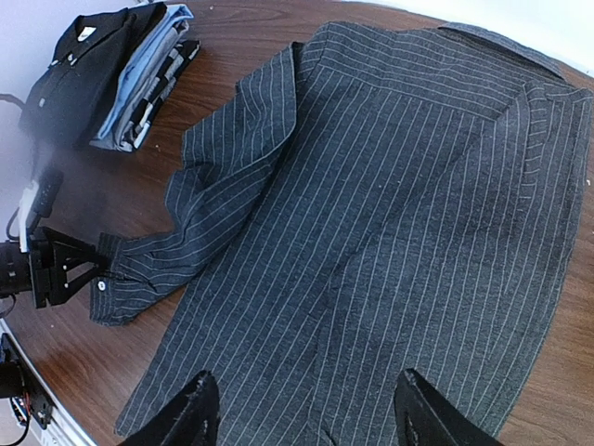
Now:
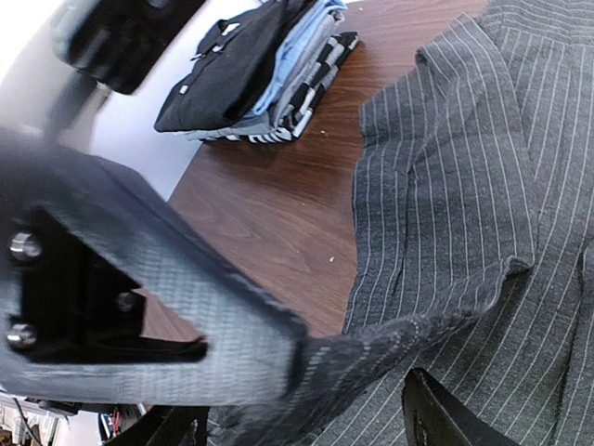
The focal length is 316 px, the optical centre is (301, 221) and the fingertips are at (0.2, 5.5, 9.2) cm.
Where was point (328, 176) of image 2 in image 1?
[158, 191]
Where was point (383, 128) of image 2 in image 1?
[199, 155]
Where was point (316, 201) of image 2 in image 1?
[149, 212]
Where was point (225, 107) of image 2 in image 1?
[74, 135]
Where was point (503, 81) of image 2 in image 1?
[288, 128]
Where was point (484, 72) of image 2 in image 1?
[275, 120]
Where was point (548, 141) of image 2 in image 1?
[325, 182]
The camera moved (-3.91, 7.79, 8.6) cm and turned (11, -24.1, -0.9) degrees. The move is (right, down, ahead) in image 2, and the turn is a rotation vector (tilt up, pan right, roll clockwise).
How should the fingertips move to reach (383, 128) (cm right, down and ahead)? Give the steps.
In image 1: (199, 155)
Lens distortion: small
Corrected for the turn = (199, 155) rotated by (-11, 24.1, 0.9) degrees = (337, 218)
Parallax in y = 218 − 128 = 90 px
Pixels from centre = 218 − 221 = -3 px
Depth = (focal length × move down − pixels from centre × move ahead) / parallax = (316 × 7.79 − (-3) × 8.6) / 90 = (2461.64 − (-25.8)) / 90 = 2487.44 / 90 = 27.6 cm
Right of the camera ≈ 7.6 cm
Down from the camera ≈ -8.6 cm
Offset = (right, down, depth) − fingertips = (7.6, -8.6, 27.6) − (0.2, 5.5, 9.2) = (7.4, -14.1, 18.4) cm
If I closed now, would that point be between the fingertips? no
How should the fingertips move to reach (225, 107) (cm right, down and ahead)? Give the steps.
In image 1: (74, 135)
Lens distortion: too large to triangulate
Depth ≈ 29.0 cm
Right of the camera ≈ -7.5 cm
Down from the camera ≈ -11.2 cm
Offset = (right, down, depth) − fingertips = (-7.5, -11.2, 29.0) − (0.2, 5.5, 9.2) = (-7.7, -16.7, 19.8) cm
If I closed now, would that point be between the fingertips? no
